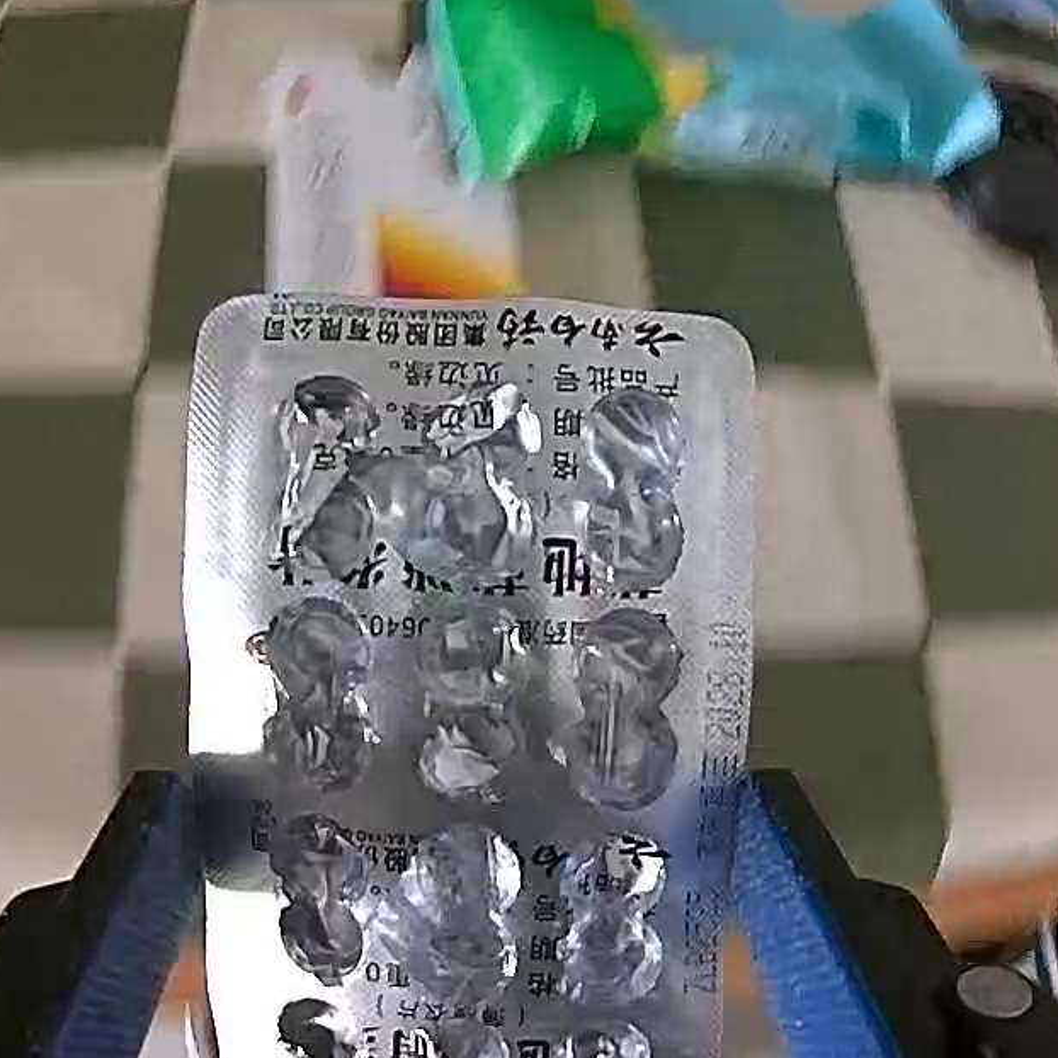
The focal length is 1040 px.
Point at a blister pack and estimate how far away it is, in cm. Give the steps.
Location: (465, 528)
Edges: (188, 740), (743, 747)
Apparent size = √((743 - 188)² + (747 - 740)²) = 555 px
Physical size ≈ 6.0 cm
Depth = focal length × physical size / apparent size = 1040 × 6.0 / 555 = 11.2 cm
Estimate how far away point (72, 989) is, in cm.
7.4
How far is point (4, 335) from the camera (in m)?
0.29
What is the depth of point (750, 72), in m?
0.31
